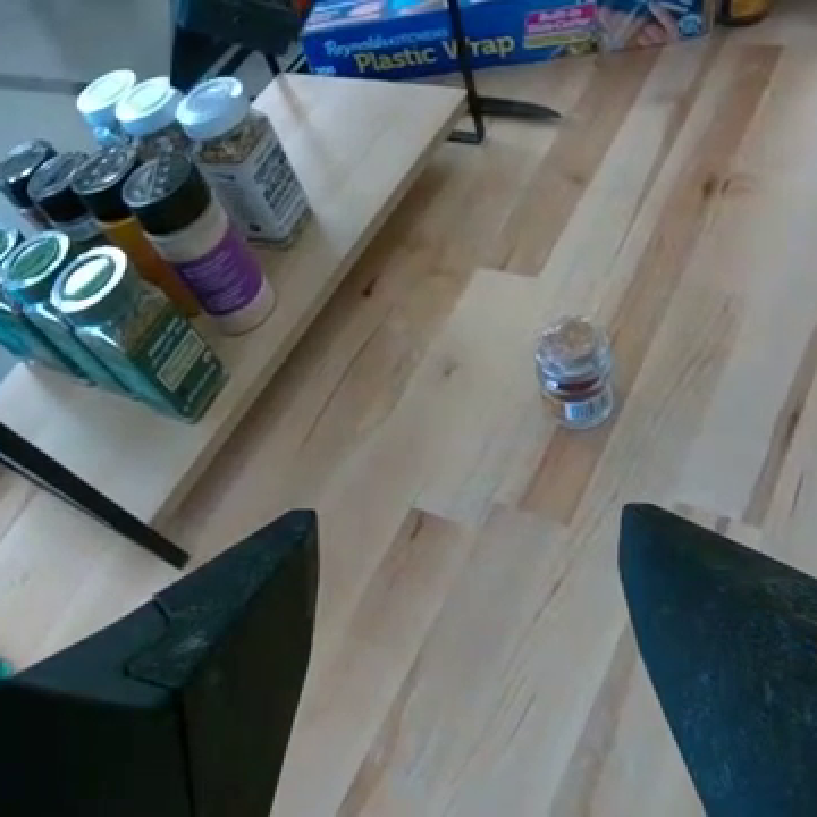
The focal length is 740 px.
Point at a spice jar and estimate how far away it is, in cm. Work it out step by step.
Position in the image: (243, 162)
Edges: (204, 82), (285, 244)
Apparent size = √((285 − 204)² + (244 − 82)²) = 181 px
Physical size ≈ 11.1 cm
Distance from the camera = focal length × physical size ÷ apparent size = 740 × 11.1 ÷ 181 = 45.4 cm
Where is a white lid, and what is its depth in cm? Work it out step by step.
Position in the image: (214, 110)
Edges: (181, 124), (244, 92)
Apparent size = √((244 − 181)² + (124 − 92)²) = 71 px
Physical size ≈ 4.2 cm
Distance from the camera = focal length × physical size ÷ apparent size = 740 × 4.2 ÷ 71 = 43.8 cm
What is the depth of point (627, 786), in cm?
31.7
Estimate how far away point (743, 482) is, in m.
0.375
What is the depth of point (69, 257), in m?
0.399
